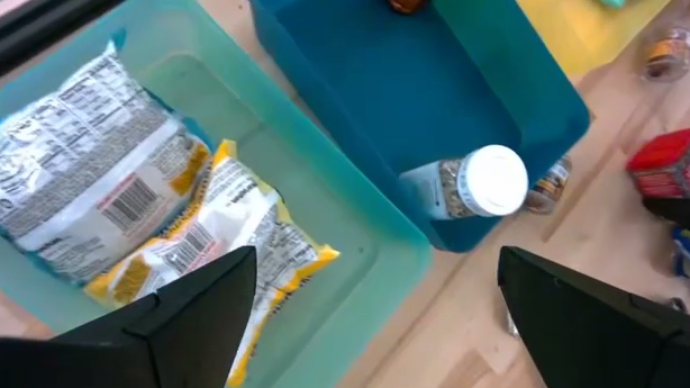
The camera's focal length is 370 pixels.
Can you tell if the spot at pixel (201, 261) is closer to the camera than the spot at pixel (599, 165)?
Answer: Yes.
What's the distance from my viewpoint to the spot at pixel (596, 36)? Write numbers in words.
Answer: Forty-one centimetres.
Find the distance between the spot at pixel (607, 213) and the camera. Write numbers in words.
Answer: Thirty-nine centimetres.
